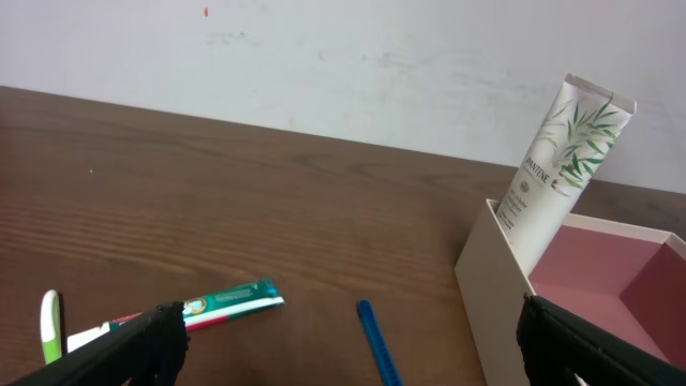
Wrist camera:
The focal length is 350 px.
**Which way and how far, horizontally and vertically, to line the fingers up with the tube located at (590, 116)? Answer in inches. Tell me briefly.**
About 6.5in to the right and 0.7in up.

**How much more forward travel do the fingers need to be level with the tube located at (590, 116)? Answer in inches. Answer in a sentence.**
The tube located at (590, 116) is 6.4in ahead.

